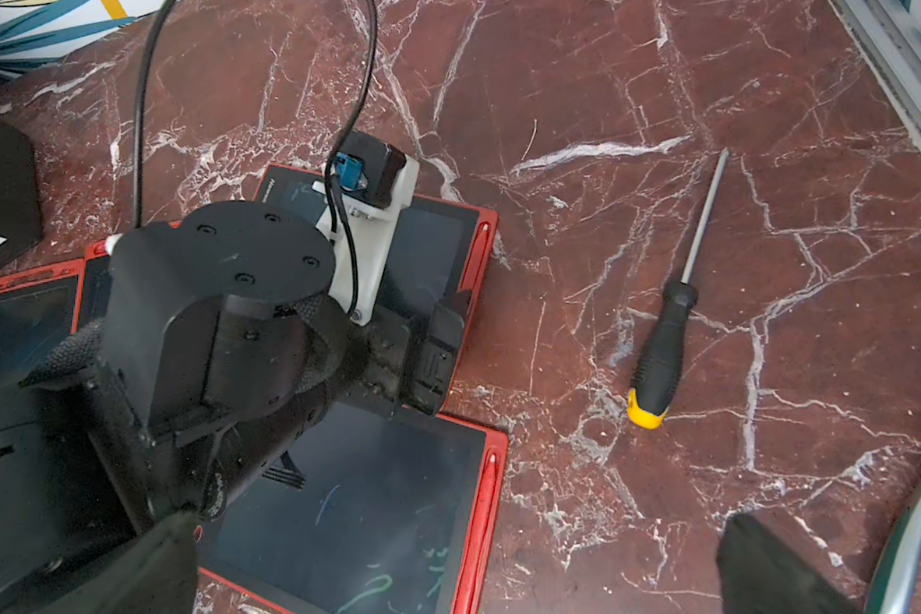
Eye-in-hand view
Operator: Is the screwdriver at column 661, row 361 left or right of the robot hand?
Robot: Right
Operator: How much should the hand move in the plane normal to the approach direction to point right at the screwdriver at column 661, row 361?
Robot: Right by 4.9 inches / down by 4.5 inches
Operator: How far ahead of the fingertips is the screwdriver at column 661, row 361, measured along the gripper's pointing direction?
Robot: 7.6 inches
